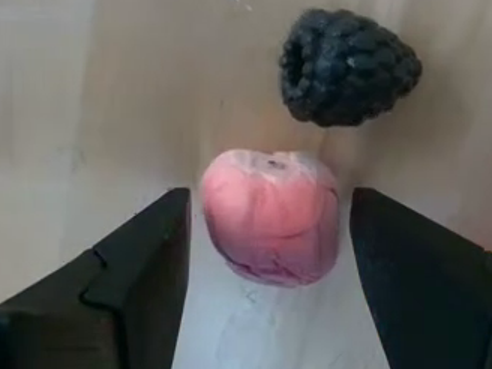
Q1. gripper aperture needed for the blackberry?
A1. approximately 1.1 inches

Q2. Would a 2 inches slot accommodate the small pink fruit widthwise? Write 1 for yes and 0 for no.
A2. 1

